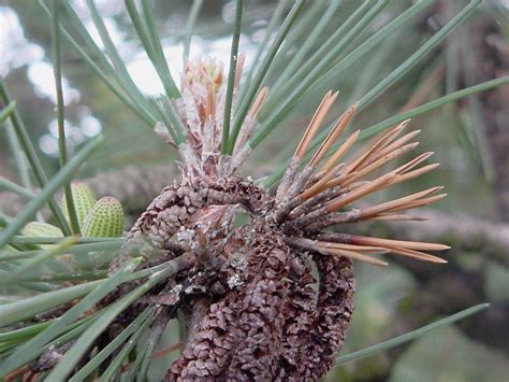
Prompt: How far is the green pine needle at (410, 335) from me, looking through this camera, in centimeters? Roughly is fine.
Response: 33

Prompt: I want to know how far the pine bud at (80, 201) is from the green pine needle at (410, 335). (Unit: centimeters) Roughly is fine.
Response: 12

Prompt: How far does the camera sit from the point at (292, 327), in centimeters? Roughly is fine.
Response: 30

Prompt: what's the real distance the point at (292, 327) to the point at (215, 153)
(Unit: centimeters) Roughly is fine.
Response: 7

Prompt: Work out how far the pine bud at (80, 201) is from the camera's viewpoint. (Unit: centimeters) Roughly is fine.
Response: 34

Prompt: What depth does the camera see the point at (215, 153) at, in centimeters? Roughly is fine.
Response: 34

